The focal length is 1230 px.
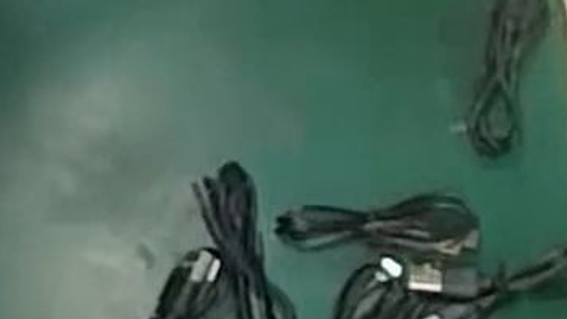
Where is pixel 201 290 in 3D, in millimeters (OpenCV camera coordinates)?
(-31, 49, 461)

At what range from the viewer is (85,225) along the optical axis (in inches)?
18.79

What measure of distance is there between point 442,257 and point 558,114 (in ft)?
0.249

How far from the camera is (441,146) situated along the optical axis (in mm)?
492

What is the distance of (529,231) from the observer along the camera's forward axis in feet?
1.591

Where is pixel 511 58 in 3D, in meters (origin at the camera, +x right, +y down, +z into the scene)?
(0.090, -0.040, 0.488)

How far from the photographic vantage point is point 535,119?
49.2cm

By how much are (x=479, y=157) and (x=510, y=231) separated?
0.103ft

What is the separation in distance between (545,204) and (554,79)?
0.165ft

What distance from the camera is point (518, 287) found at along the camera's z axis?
0.468 m

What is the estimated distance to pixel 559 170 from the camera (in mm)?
489

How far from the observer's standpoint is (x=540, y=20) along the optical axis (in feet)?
1.618

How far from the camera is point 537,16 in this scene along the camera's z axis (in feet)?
1.615

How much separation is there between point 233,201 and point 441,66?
10.3cm

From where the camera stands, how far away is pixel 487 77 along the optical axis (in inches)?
19.09

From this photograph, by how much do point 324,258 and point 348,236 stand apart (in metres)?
0.014

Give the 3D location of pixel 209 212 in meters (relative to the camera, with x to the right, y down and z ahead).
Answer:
(-0.029, 0.020, 0.470)

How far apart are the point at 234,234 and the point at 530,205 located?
0.118m
